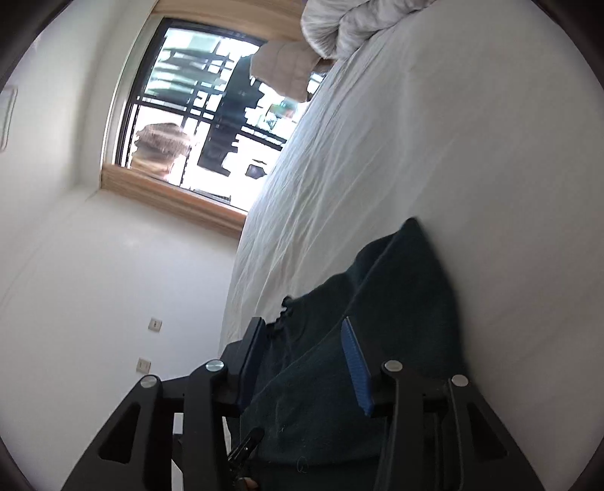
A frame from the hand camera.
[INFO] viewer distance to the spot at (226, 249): 225.6 centimeters
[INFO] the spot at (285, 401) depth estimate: 21.7 centimeters
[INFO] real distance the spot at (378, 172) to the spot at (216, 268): 198.2 centimeters
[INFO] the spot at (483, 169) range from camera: 12.1 centimeters
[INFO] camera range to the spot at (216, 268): 201.5 centimeters
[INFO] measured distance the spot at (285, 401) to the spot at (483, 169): 28.4 centimeters
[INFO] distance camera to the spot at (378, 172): 25.6 centimeters
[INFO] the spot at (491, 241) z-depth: 10.7 centimeters
